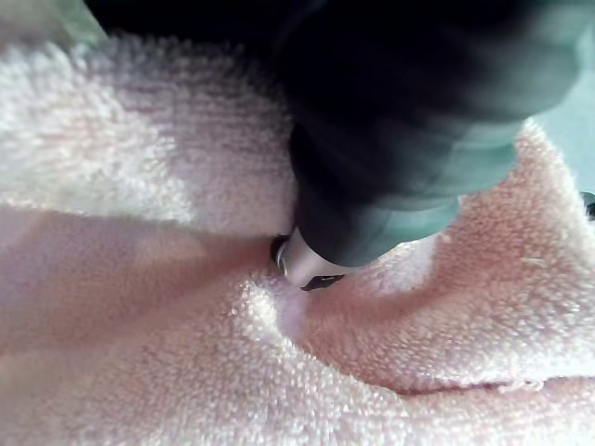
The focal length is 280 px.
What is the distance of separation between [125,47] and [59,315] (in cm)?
9.4

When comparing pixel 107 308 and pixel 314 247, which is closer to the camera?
pixel 314 247

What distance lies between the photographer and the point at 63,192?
0.308 feet

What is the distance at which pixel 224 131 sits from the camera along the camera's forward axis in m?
0.084

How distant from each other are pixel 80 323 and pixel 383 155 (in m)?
0.117

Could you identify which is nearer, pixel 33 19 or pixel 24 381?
pixel 33 19

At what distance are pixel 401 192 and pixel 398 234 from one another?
0.012m

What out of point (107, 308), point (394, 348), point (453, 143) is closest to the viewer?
point (453, 143)

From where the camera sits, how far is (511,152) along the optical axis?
0.065 metres

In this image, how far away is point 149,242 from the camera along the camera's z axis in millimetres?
103

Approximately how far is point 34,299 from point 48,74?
0.078 m

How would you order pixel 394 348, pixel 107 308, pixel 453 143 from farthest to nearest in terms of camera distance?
1. pixel 107 308
2. pixel 394 348
3. pixel 453 143

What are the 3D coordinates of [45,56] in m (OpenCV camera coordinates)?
(-0.069, -0.047, 0.072)

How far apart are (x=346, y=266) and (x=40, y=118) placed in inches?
3.69

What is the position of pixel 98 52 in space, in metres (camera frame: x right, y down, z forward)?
(-0.056, -0.049, 0.076)

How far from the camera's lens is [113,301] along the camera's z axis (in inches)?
4.01

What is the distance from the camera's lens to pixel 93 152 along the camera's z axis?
0.278 ft

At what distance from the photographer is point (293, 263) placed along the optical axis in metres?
0.080

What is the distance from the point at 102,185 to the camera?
0.091 meters

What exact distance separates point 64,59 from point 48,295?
81 mm

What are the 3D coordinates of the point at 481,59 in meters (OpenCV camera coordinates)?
(0.028, -0.028, 0.044)

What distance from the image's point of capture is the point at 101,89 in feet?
0.256

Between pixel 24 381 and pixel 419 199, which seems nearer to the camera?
pixel 419 199
